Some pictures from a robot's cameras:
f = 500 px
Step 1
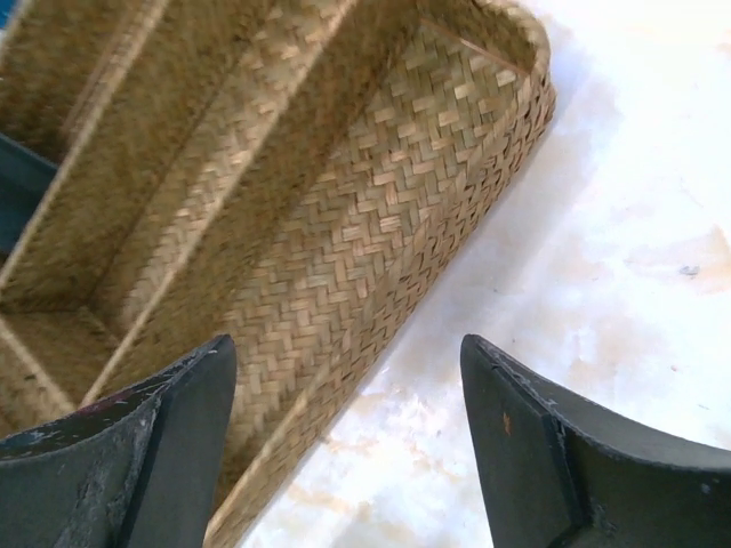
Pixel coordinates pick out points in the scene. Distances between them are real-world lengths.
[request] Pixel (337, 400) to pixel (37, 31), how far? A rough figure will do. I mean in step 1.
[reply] 26 cm
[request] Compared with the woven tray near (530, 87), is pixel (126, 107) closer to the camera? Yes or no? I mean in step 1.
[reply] no
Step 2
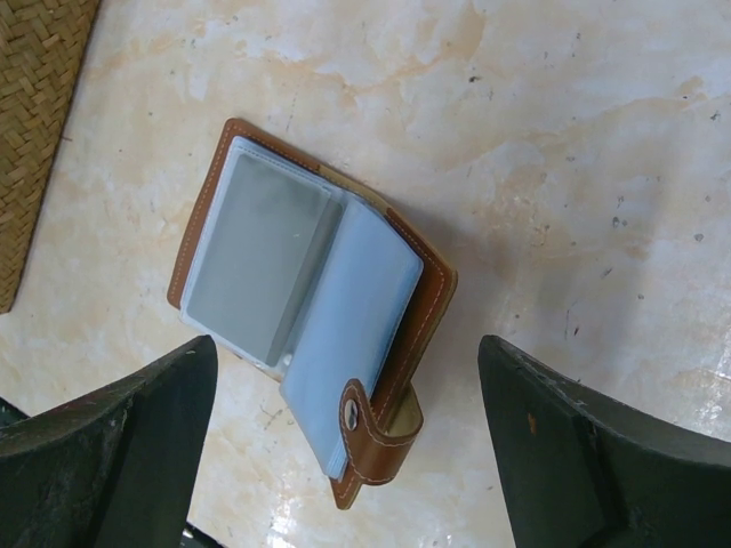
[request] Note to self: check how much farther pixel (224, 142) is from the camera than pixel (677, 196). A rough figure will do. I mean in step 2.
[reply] 8 cm
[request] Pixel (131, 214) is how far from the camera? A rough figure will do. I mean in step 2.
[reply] 28 cm
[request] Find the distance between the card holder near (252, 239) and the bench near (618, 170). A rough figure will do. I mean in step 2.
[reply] 15 cm
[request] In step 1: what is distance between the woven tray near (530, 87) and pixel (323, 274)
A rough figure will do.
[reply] 13 cm
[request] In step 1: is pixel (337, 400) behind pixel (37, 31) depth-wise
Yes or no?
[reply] no
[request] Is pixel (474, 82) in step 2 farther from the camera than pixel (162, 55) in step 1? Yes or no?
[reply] no
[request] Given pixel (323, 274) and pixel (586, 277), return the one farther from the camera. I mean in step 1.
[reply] pixel (323, 274)
